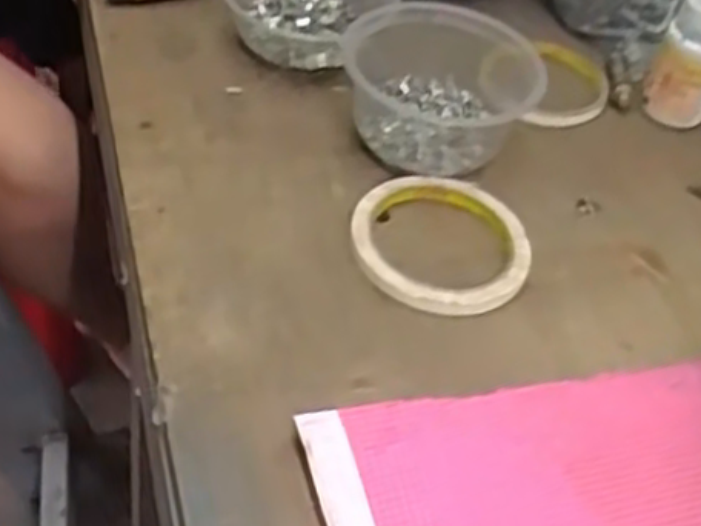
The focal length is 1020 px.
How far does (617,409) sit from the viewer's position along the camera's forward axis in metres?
0.490

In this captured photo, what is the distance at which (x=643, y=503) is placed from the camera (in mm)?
456

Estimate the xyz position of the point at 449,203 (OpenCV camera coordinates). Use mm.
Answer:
(57, -34, 589)

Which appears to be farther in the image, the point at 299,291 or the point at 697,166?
the point at 697,166

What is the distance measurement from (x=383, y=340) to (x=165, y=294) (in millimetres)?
112

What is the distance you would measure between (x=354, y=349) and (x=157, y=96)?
8.79 inches

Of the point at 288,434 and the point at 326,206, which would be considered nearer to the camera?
the point at 288,434

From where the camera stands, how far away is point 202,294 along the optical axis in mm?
517

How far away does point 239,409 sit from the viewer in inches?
18.59

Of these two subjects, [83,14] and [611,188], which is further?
[83,14]

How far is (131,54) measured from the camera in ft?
2.125

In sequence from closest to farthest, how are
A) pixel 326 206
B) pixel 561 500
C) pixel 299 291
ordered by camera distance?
pixel 561 500
pixel 299 291
pixel 326 206

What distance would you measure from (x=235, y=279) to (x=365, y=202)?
9.2cm

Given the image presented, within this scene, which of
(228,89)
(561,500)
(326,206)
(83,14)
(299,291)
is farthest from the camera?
(83,14)

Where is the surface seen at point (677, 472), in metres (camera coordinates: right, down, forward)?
(0.148, 0.095, 0.469)

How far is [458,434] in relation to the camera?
1.530 ft

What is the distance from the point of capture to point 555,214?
599 mm

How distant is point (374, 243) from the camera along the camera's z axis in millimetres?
555

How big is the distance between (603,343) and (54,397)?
63.5 centimetres

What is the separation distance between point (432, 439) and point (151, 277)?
16.5 cm

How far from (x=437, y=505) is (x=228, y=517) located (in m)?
0.089

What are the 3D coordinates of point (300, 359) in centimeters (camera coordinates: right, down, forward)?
(-2.4, 4.6, 49.3)

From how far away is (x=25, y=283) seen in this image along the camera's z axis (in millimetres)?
902
